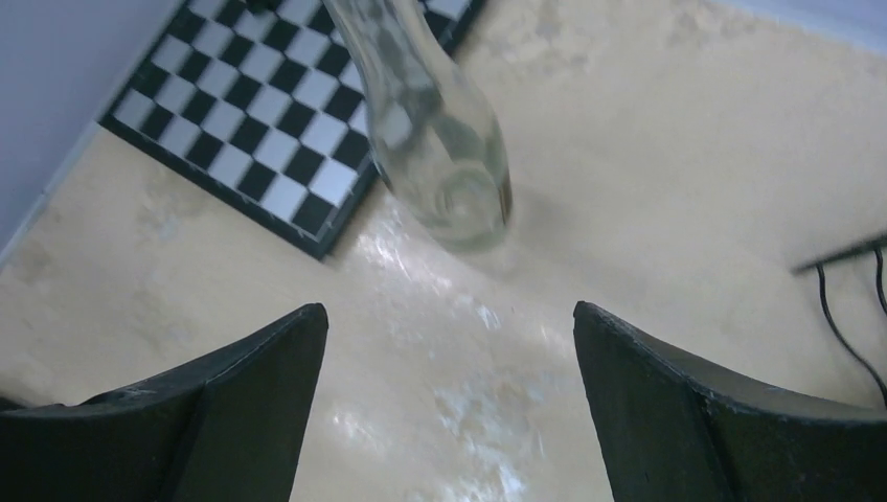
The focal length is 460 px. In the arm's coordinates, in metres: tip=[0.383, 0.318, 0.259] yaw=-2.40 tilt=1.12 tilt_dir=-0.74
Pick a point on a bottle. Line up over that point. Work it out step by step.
Bottle: at (432, 124)
Going straight down, the gripper lands at: (501, 374)
Error right in the picture ≈ -0.015 m
Error up in the picture ≈ 0.108 m
Picture right, in the arm's axes = (cos(yaw), sin(yaw)) = (cos(-2.40), sin(-2.40)) = (-0.737, -0.675)
Picture up, in the arm's axes = (-sin(yaw), cos(yaw)) = (0.675, -0.737)
Move = error right × picture right + error up × picture up = -0.015 × (-0.737, -0.675) + 0.108 × (0.675, -0.737) = (0.084, -0.069) m
Goal = tip + move = (0.383, 0.318) + (0.084, -0.069) = (0.467, 0.249) m
Length of the move = √(0.084² + (-0.069)²) = 0.109 m
Lined up before the move (within 0.02 m)? 0.109 ≥ 0.02, so no
